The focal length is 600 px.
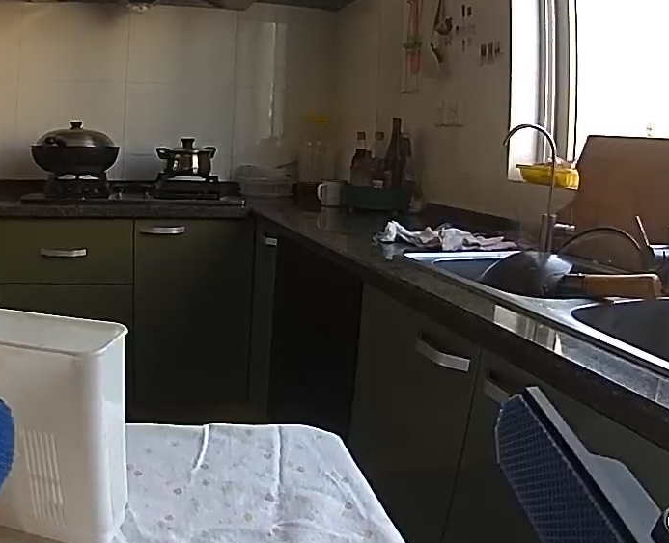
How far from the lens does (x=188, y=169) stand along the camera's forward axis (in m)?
2.108

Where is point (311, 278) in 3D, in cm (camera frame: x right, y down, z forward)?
(-5.6, 1.6, 143.9)

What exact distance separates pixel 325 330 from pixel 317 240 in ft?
0.680

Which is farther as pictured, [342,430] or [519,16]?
[519,16]

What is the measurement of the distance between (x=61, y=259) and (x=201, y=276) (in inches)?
18.47

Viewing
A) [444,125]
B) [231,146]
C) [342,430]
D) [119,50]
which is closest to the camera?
[342,430]

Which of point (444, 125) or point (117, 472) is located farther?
point (444, 125)

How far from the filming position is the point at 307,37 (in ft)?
8.134

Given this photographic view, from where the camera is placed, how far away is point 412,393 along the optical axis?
3.178 ft

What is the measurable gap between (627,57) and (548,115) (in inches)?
12.35

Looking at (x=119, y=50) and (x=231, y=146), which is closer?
(x=119, y=50)

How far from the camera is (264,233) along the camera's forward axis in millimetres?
1847

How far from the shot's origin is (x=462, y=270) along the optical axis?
3.764ft

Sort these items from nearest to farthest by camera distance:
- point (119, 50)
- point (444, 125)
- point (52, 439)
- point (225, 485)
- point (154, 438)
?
point (52, 439), point (225, 485), point (154, 438), point (444, 125), point (119, 50)

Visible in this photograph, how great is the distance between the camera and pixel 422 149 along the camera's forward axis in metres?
2.026

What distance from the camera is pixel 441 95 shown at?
1891mm

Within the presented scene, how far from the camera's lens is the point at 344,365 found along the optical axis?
49.18 inches

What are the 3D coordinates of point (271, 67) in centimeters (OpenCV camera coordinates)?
(-25.7, -87.9, 245.0)

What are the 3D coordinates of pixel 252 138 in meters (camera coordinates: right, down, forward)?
(-0.344, -0.566, 2.475)

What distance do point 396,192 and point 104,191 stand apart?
40.51 inches

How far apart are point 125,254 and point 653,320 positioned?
1.550m

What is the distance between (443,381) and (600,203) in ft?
2.070

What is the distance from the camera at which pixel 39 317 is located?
38.9 centimetres
